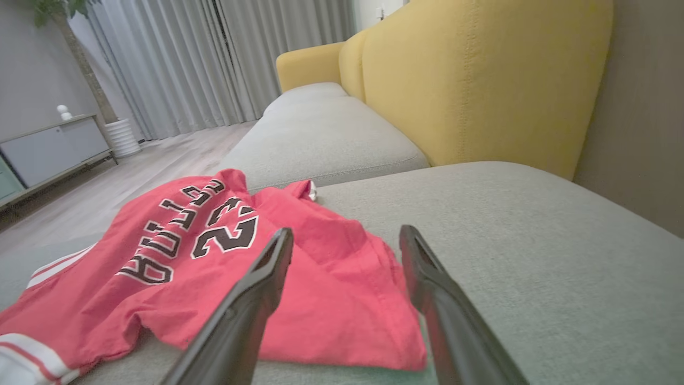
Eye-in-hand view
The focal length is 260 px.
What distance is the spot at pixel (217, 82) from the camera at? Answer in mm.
3178 millimetres.
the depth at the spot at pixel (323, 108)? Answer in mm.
1103 millimetres.
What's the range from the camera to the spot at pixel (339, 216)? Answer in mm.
274 millimetres.
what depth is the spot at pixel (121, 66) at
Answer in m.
2.997 metres.
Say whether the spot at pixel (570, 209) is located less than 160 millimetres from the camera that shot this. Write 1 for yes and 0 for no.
0
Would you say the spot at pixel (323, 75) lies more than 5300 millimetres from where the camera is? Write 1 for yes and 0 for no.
0
